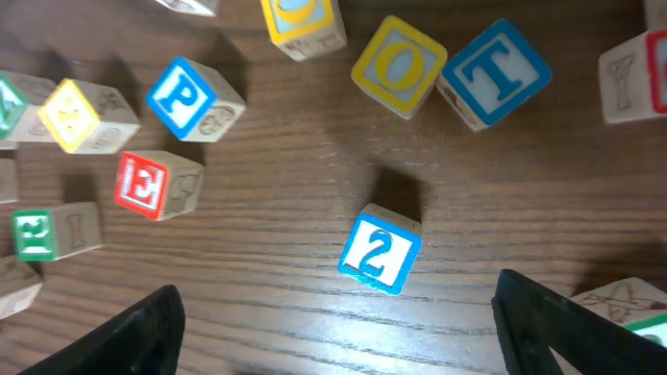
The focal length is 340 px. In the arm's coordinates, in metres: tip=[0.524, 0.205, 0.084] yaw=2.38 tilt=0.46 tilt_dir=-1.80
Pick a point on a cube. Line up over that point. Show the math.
Cube: at (383, 246)
Spot straight below the gripper: (361, 260)
Offset right in the picture ≈ 0.009 m
Offset up in the picture ≈ 0.007 m
Picture right, in the arm's axes = (cos(yaw), sin(yaw)) = (cos(2.38), sin(2.38)) = (-0.724, 0.690)
Picture up, in the arm's axes = (-sin(yaw), cos(yaw)) = (-0.690, -0.724)
Move = offset right × picture right + offset up × picture up = 0.009 × (-0.724, 0.690) + 0.007 × (-0.690, -0.724) = (-0.011, 0.001) m
New position = tip + move = (0.524, 0.205) + (-0.011, 0.001) = (0.513, 0.206) m
Length of the move = √((-0.011)² + 0.001²) = 0.011 m
Lined up before the move (within 0.02 m)? 0.011 < 0.02, so yes
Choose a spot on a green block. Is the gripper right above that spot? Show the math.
Green block: at (33, 227)
Spot straight below the gripper: (361, 260)
Offset right in the picture ≈ -0.192 m
Offset up in the picture ≈ 0.007 m
Picture right, in the arm's axes = (cos(yaw), sin(yaw)) = (cos(2.38), sin(2.38)) = (-0.724, 0.690)
Picture up, in the arm's axes = (-sin(yaw), cos(yaw)) = (-0.690, -0.724)
Move = offset right × picture right + offset up × picture up = -0.192 × (-0.724, 0.690) + 0.007 × (-0.690, -0.724) = (0.134, -0.138) m
New position = tip + move = (0.524, 0.205) + (0.134, -0.138) = (0.658, 0.067) m
Length of the move = √(0.134² + (-0.138)²) = 0.192 m
Lined up (within 0.02 m)? 0.192 ≥ 0.02, so no
